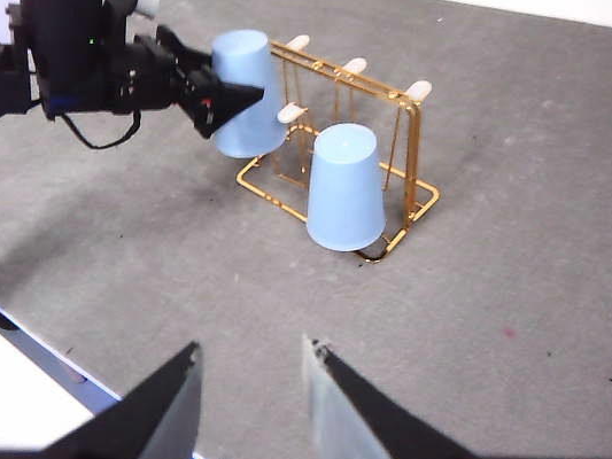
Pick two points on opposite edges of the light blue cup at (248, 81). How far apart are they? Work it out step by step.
True span ≈ 12.1 cm
Edge pixels: (248, 30), (250, 156)
Apparent span = √((250 - 248)² + (156 - 30)²) = 126 px
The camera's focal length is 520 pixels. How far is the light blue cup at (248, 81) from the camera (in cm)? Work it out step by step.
Distance from the camera = focal length · true span / apparent span = 520 · 12.1 / 126 = 49.9 cm
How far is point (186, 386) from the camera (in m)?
0.105
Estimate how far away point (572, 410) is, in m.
0.441
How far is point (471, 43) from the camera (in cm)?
75.2
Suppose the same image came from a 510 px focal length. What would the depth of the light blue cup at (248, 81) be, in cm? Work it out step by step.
Distance from the camera = focal length · true span / apparent span = 510 · 12.1 / 126 = 49.0 cm
